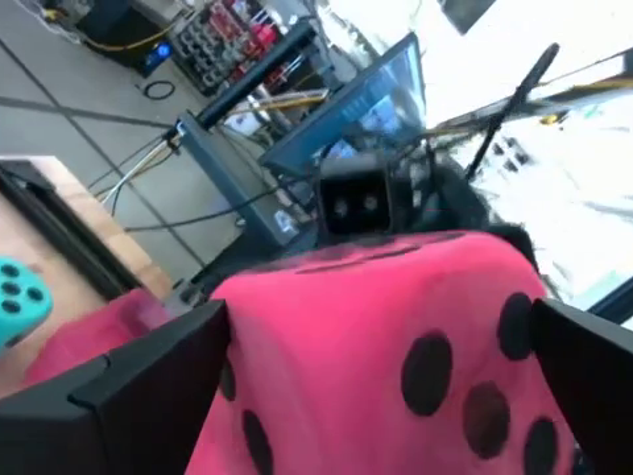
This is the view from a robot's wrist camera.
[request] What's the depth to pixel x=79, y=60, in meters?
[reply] It's about 3.709 m away.
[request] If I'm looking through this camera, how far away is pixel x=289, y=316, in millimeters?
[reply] That's 95 mm.
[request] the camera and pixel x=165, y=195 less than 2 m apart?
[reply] No
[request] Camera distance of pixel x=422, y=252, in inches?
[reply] Looks like 4.0 in.
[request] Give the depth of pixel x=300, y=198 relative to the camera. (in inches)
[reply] Approximately 51.1 in.
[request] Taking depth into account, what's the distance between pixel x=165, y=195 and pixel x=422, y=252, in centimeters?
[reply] Looks like 325.1 cm.
